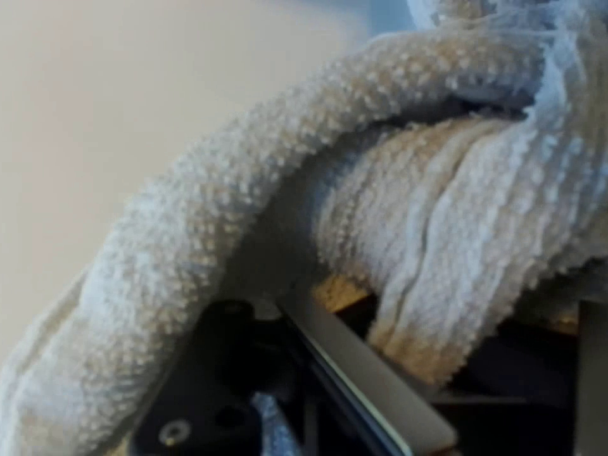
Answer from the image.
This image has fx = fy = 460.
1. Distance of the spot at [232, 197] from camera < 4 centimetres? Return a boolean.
False
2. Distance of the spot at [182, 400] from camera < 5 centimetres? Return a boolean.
False
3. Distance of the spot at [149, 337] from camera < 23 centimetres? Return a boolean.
True
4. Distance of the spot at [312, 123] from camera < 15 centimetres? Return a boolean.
True
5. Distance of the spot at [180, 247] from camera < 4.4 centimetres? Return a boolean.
False
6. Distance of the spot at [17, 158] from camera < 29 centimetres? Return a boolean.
True
